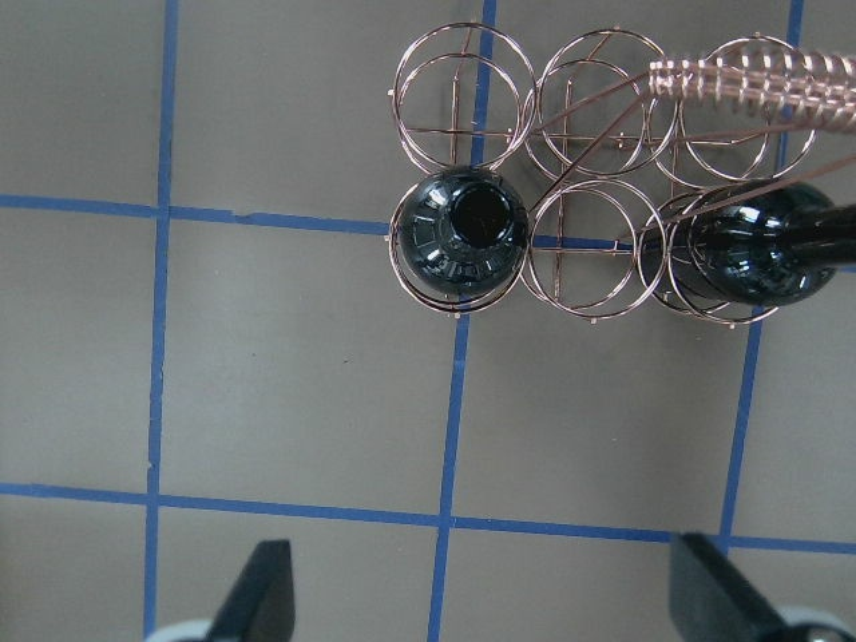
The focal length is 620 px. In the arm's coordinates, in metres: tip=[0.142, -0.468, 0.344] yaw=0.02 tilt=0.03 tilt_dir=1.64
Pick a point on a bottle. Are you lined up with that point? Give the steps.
Bottle: at (464, 221)
Where the gripper would land: (447, 366)
Offset right in the picture ≈ 0.002 m
Offset up in the picture ≈ 0.092 m
Picture right, in the arm's axes = (cos(yaw), sin(yaw)) = (cos(0.02), sin(0.02)) = (1.000, 0.020)
Picture up, in the arm's axes = (-sin(yaw), cos(yaw)) = (-0.020, 1.000)
Move = offset right * picture right + offset up * picture up = 0.002 * (1.000, 0.020) + 0.092 * (-0.020, 1.000) = (0.000, 0.092) m
New position = tip + move = (0.142, -0.468) + (0.000, 0.092) = (0.142, -0.376) m
Length of the move = sqrt(0.000^2 + 0.092^2) = 0.092 m
Lined up (within 0.02 m)? 0.092 >= 0.02, so no
